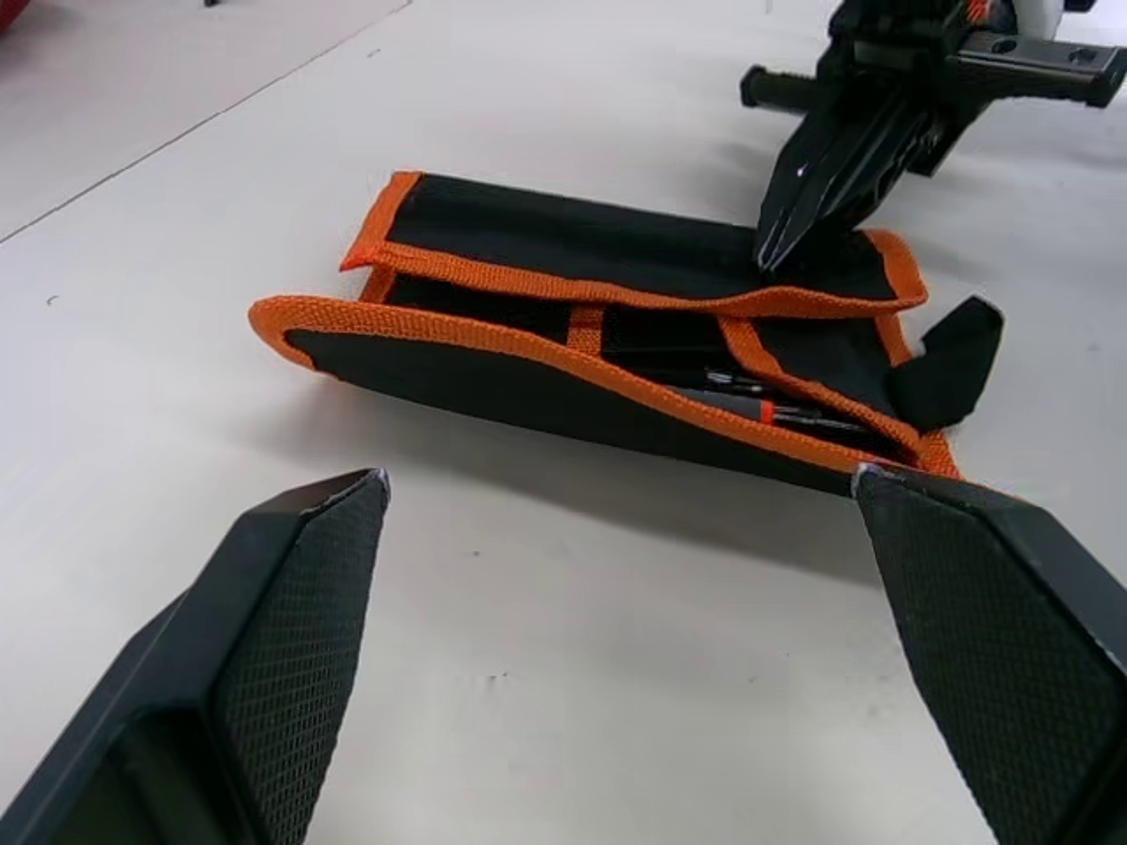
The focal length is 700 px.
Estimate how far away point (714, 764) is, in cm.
12.9
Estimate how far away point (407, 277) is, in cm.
20.8
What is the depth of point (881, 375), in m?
0.198
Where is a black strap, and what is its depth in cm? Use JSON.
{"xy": [934, 388], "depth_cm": 19.1}
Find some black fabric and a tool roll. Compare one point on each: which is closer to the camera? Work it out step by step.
Black fabric: at (573, 238), depth ≈ 22.0 cm
Tool roll: at (604, 324), depth ≈ 20.0 cm
Comparison: 20.0 < 22.0
Closer: tool roll
